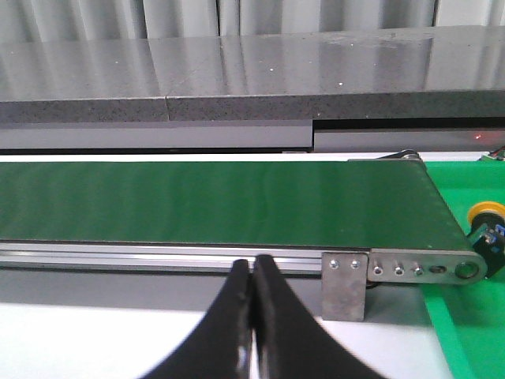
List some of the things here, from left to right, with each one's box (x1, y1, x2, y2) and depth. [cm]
- dark green board: [0, 160, 470, 250]; 33.6 cm
- metal frame: [0, 242, 487, 284]; 27.9 cm
- dark green board: [423, 162, 505, 379]; 29.7 cm

